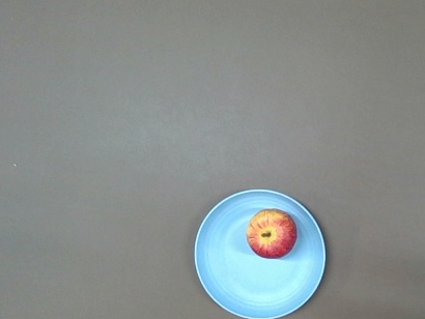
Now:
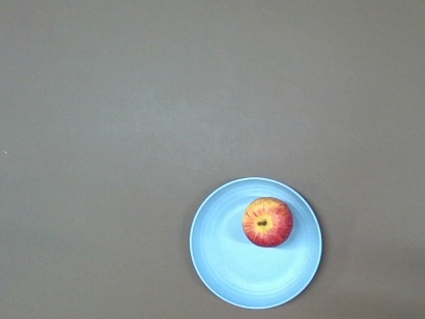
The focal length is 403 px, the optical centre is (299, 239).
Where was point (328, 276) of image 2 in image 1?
[331, 287]
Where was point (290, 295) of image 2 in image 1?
[294, 306]
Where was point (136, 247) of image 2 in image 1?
[141, 257]
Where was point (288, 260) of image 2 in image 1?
[292, 271]
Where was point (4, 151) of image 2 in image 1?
[13, 163]
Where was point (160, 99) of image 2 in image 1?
[166, 113]
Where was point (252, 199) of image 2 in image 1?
[256, 211]
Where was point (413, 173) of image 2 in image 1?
[415, 185]
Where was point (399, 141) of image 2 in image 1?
[402, 153]
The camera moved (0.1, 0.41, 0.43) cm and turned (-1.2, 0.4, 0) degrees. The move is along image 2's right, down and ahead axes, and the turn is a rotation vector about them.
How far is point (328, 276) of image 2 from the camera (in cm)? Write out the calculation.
Same point in image 1: (331, 287)
Lens distortion: small
Corrected for the turn = (331, 287) rotated by (1.2, -0.4, 0) degrees = (328, 278)
Disparity in y = 278 − 276 = 2 px, too small to triangulate
Depth by eye ≈ 62.8 cm
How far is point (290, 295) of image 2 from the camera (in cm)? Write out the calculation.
Same point in image 1: (294, 306)
Lens distortion: small
Corrected for the turn = (294, 306) rotated by (1.2, -0.4, 0) degrees = (291, 297)
Disparity in y = 297 − 295 = 2 px, too small to triangulate
Depth by eye ≈ 61.5 cm
